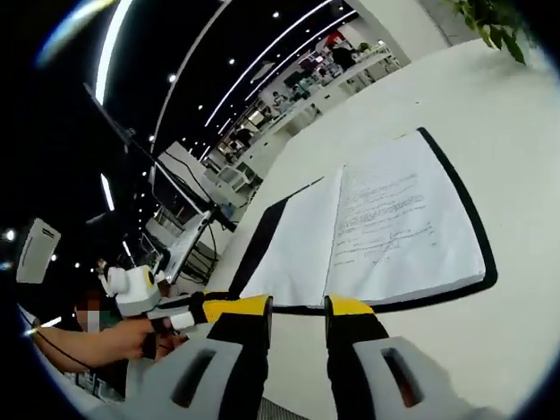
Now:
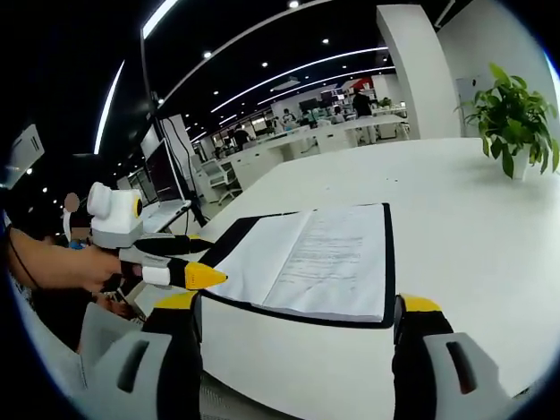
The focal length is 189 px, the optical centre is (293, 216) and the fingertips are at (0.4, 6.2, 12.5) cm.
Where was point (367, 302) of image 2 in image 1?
[462, 258]
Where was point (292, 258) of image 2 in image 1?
[340, 230]
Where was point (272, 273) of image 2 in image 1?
[322, 258]
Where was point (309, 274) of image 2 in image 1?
[370, 243]
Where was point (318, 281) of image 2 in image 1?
[384, 249]
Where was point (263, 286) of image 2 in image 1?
[315, 278]
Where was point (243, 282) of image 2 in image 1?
[290, 281]
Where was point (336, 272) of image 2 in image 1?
[403, 229]
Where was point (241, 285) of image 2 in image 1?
[289, 285]
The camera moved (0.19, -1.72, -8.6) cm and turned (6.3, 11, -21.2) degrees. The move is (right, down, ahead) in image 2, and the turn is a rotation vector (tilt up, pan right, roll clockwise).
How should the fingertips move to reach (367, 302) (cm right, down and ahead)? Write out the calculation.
Match in image 1: (462, 258)
Lens distortion: too large to triangulate
Depth by eye ≈ 22.0 cm
Right of the camera ≈ 9.8 cm
Down from the camera ≈ 11.6 cm
Offset = (right, down, depth) - fingertips = (9.8, 11.6, 22.0) - (0.4, 6.2, 12.5) = (9.4, 5.4, 9.5) cm
If I closed now, would that point be between the fingertips? no
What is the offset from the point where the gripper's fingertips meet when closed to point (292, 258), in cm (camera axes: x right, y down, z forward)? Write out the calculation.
Match in image 1: (340, 230)
Lens distortion: small
Corrected for the turn = (340, 230) rotated by (-6.3, -11, 21.2) degrees = (292, 260)
Parallax in y = 260 - 258 = 2 px, too small to triangulate
Depth by eye ≈ 36.1 cm
Right of the camera ≈ -0.3 cm
Down from the camera ≈ 8.2 cm
Offset = (right, down, depth) - fingertips = (-0.3, 8.2, 36.1) - (0.4, 6.2, 12.5) = (-0.7, 2.0, 23.6) cm
If I closed now, would that point be between the fingertips? no
